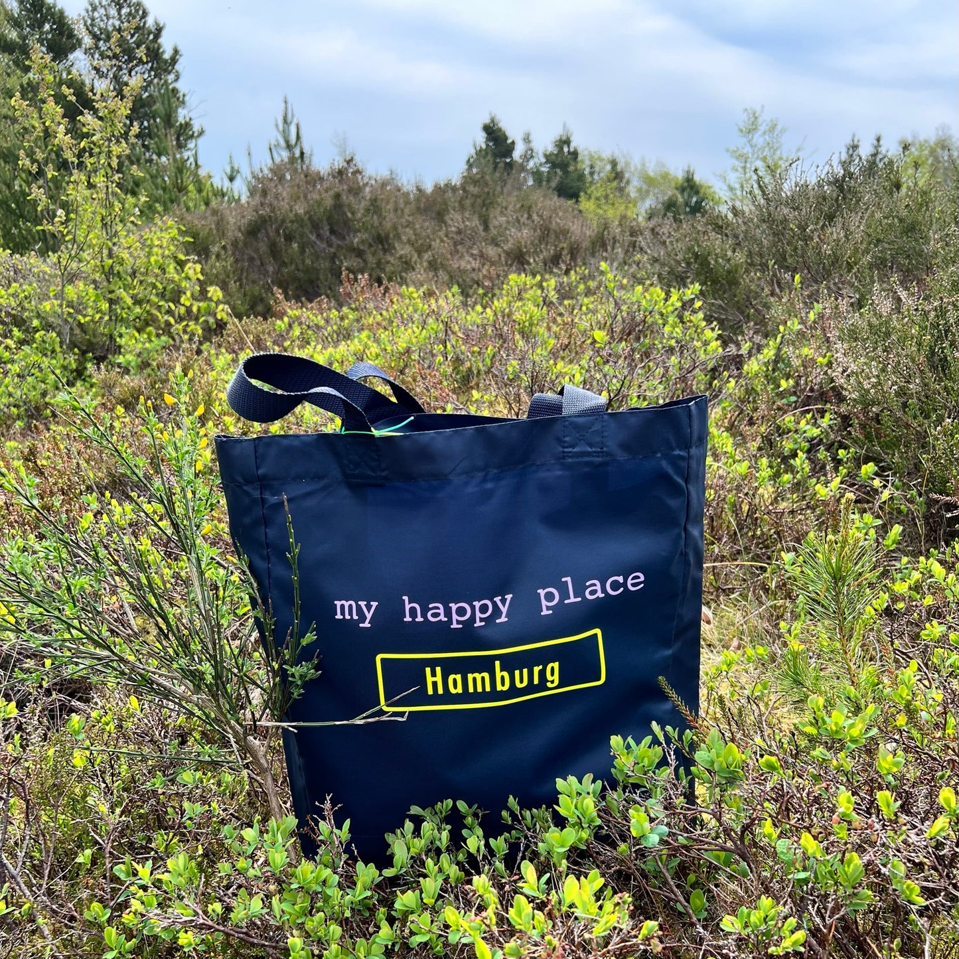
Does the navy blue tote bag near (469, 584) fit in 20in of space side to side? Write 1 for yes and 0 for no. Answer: 1
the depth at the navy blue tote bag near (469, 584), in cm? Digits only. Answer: 79.0
